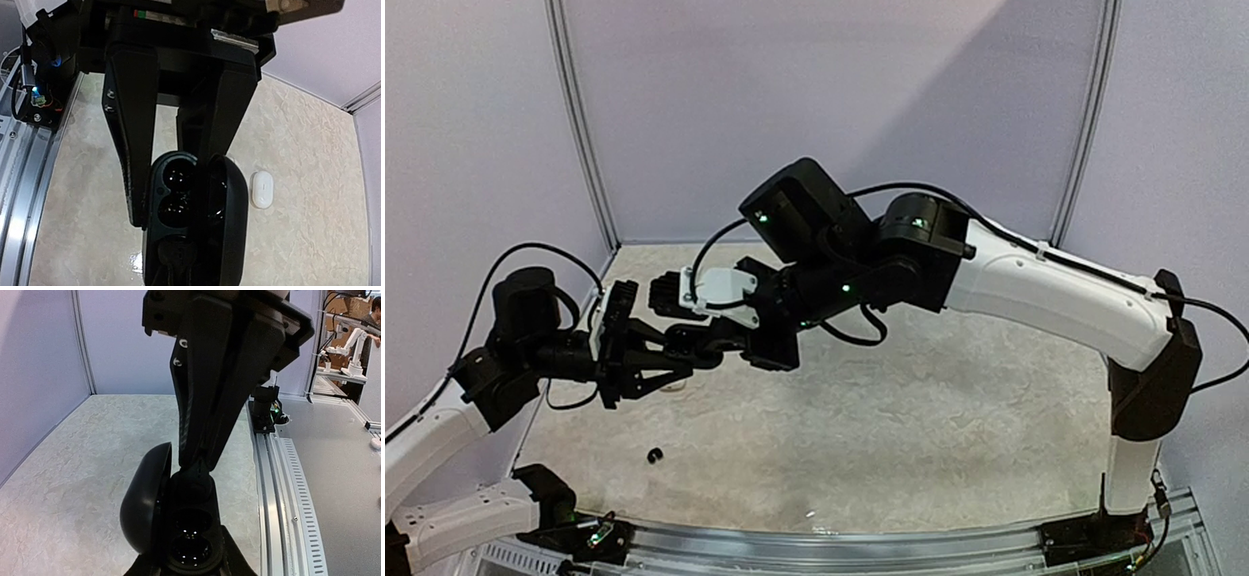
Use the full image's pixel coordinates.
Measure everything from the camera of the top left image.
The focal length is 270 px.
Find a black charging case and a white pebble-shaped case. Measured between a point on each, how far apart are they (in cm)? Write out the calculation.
Black charging case: pixel (194, 210), depth ≈ 10.9 cm
White pebble-shaped case: pixel (263, 188), depth ≈ 43.8 cm
Gap across the image ≈ 15.2 cm
Depth gap = 43.8 - 10.9 = 32.9 cm
Total distance = sqrt(gap across the image^2 + depth gap^2) = sqrt(15.2^2 + 32.9^2) = 36.2 cm
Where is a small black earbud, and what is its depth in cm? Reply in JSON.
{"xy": [176, 252], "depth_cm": 9.6}
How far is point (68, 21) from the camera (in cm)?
29.8
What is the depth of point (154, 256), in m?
0.101
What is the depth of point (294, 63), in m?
0.607
